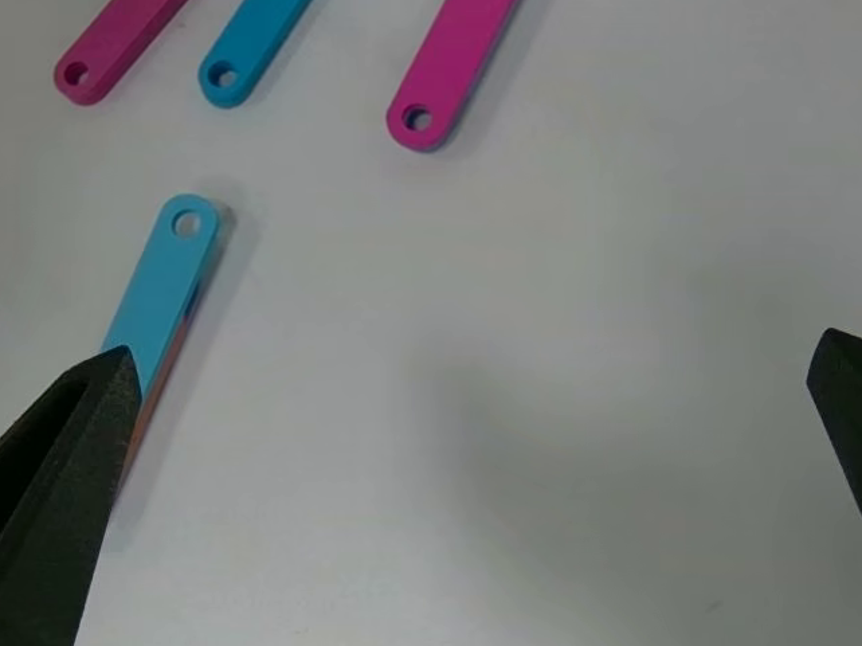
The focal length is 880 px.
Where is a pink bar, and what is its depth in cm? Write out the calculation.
Position in the image: (446, 100)
Opposite edges: (442, 5), (499, 35)
Span in pixels = √((499 − 442)² + (35 − 5)²) = 64 px
Physical span ≈ 2.1 cm
Depth = focal length × physical span ÷ span in pixels = 880 × 2.1 ÷ 64 = 28.9 cm
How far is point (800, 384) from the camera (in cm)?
25.4
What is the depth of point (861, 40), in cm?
27.0
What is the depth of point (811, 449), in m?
0.25
